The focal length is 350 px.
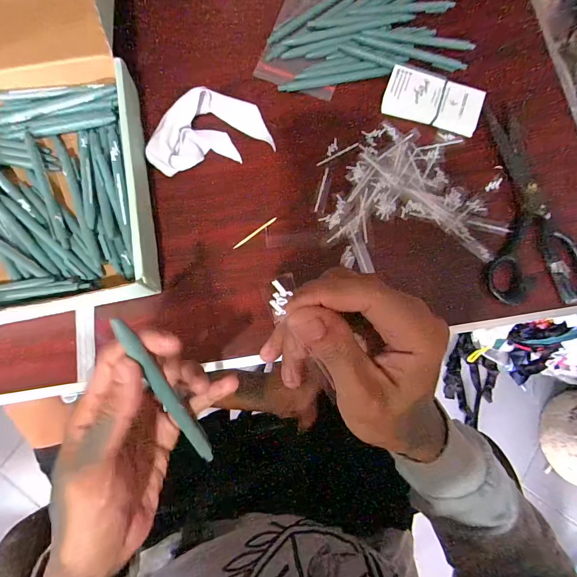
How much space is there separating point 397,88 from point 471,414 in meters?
0.897

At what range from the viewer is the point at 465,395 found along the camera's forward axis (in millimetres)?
978

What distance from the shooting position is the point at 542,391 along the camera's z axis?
0.936 meters

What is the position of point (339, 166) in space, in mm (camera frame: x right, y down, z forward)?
(59, -141, 402)

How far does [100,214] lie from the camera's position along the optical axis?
0.360 m

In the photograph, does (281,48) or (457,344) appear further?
(457,344)

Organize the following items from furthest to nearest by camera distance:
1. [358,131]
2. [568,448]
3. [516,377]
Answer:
[516,377] → [568,448] → [358,131]

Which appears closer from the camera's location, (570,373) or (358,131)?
(358,131)

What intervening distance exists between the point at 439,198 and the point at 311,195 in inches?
5.74

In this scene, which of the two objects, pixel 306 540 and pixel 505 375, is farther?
pixel 505 375

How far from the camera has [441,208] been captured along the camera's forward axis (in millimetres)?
387

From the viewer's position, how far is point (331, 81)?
0.418 metres

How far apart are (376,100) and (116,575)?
19.86 inches

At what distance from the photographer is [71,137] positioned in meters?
0.388

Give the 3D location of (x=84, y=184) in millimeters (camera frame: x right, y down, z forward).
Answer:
(-217, -111, 368)

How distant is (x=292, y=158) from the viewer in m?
0.402

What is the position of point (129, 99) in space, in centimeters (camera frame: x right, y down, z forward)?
(-17.4, -20.8, 38.0)

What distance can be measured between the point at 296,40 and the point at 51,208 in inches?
13.75

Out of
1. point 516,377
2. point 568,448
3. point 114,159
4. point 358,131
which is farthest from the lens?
point 516,377

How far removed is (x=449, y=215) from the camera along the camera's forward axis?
0.387 meters

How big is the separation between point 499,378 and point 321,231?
895 millimetres

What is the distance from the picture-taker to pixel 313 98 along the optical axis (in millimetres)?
418

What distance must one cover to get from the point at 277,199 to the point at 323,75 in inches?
6.63
